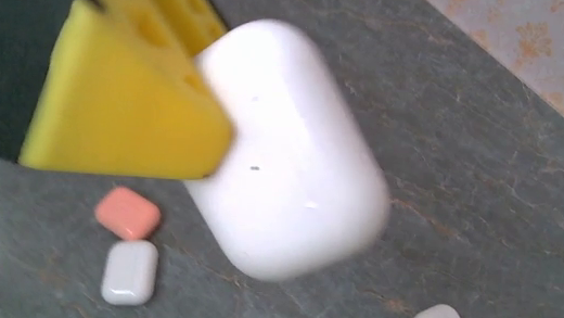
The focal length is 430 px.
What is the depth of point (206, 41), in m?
0.112
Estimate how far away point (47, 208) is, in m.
0.430
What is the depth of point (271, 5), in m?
0.630
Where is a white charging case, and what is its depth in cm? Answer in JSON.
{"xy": [295, 201], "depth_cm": 9.5}
